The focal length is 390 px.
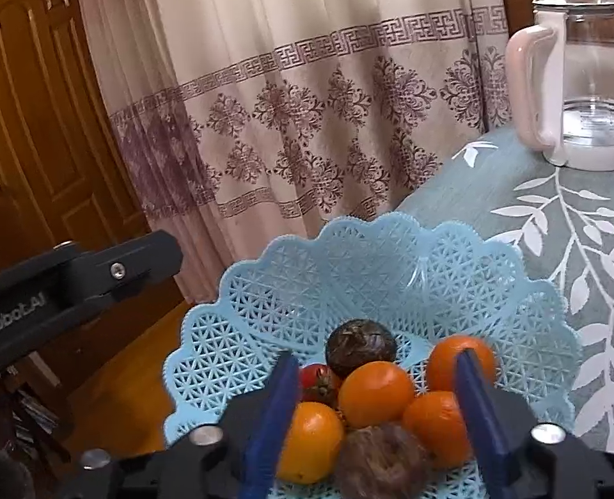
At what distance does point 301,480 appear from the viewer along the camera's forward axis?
16.9cm

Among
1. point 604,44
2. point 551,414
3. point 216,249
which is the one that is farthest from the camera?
point 216,249

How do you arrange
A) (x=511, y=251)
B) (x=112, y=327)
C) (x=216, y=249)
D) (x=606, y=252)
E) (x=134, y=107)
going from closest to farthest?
(x=511, y=251) < (x=606, y=252) < (x=134, y=107) < (x=216, y=249) < (x=112, y=327)

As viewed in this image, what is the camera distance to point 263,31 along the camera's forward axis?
87.3cm

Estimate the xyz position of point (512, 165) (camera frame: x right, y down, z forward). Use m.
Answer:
(0.225, -0.096, 0.388)

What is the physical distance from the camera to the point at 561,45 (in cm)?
28.9

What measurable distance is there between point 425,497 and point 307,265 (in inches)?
6.87

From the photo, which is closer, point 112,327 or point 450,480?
point 450,480

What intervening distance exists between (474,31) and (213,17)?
2.425 feet

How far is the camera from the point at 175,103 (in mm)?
1283

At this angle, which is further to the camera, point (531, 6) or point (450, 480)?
point (531, 6)

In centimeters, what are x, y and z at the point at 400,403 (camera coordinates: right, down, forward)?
(4.4, 7.7, 18.2)

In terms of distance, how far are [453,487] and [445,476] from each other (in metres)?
0.01

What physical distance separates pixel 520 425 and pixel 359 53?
72.2cm

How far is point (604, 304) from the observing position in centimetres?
20.7

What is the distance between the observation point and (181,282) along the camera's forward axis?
1671 mm

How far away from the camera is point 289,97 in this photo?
0.78m

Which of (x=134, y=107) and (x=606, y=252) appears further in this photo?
(x=134, y=107)

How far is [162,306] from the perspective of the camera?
181.7 cm

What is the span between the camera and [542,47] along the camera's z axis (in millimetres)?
294

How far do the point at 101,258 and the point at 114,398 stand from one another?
164.9cm

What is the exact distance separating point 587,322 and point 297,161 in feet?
3.08

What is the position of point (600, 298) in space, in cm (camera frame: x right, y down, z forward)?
(19.7, 3.3, 21.2)
